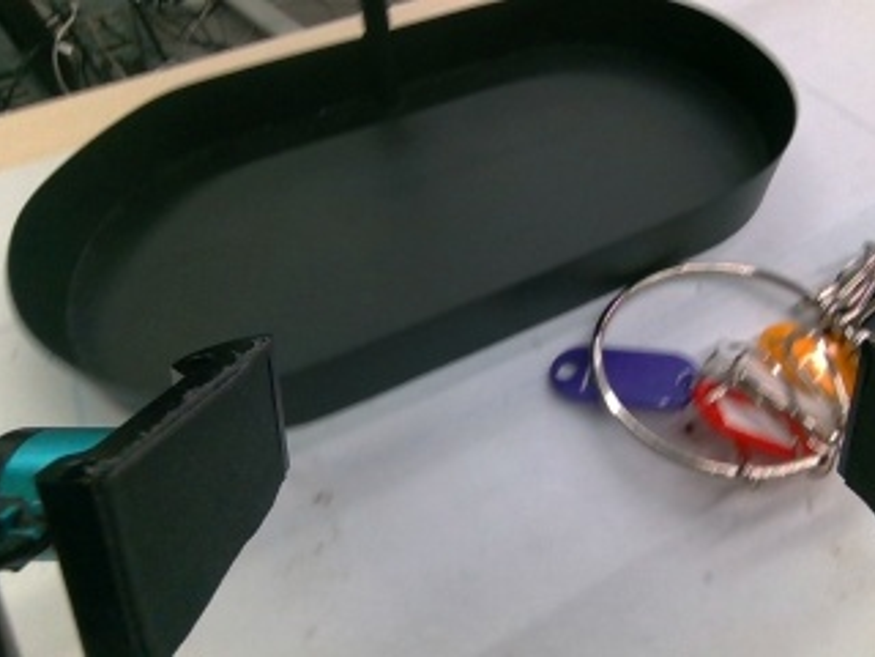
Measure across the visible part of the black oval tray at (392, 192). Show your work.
True size ≈ 30.1 cm
Edges: (43, 341), (739, 36)
Size in pixels = √((739 − 43)² + (341 − 36)²) = 760 px
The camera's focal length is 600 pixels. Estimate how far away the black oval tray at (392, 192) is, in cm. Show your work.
Distance from the camera = focal length × true size ÷ size in pixels = 600 × 30.1 ÷ 760 = 23.8 cm
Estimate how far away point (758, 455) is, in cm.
16.8
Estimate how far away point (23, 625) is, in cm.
15.9
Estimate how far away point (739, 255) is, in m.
0.229
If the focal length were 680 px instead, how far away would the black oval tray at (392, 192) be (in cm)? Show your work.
Distance from the camera = focal length × true size ÷ size in pixels = 680 × 30.1 ÷ 760 = 26.9 cm
